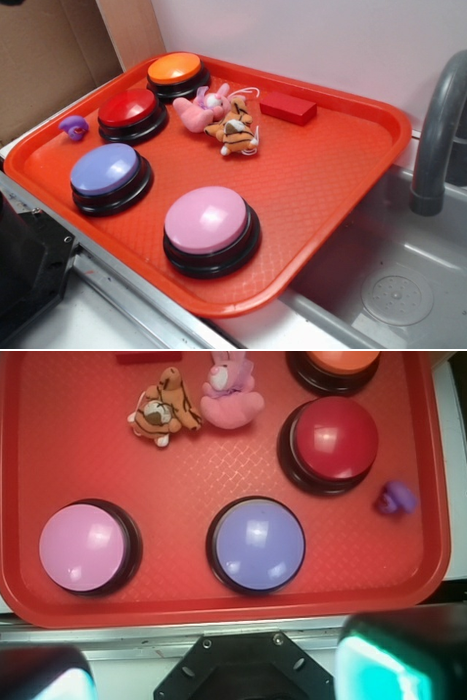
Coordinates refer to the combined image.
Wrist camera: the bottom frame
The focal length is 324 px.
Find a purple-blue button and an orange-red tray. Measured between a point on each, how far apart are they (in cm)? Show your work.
Purple-blue button: pixel (257, 541), depth ≈ 25.4 cm
Orange-red tray: pixel (186, 467), depth ≈ 29.4 cm
Difference across the image ≈ 9.1 cm
Depth difference = 29.4 − 25.4 = 4.0 cm
Total distance = √(difference across the image² + depth difference²) = √(9.1² + 4.0²) = 9.9 cm
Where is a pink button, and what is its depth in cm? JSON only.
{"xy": [85, 549], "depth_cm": 24.7}
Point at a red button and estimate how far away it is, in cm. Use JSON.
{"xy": [332, 436], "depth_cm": 26.0}
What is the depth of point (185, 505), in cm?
29.2
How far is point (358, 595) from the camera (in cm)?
29.3
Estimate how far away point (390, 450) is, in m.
0.302
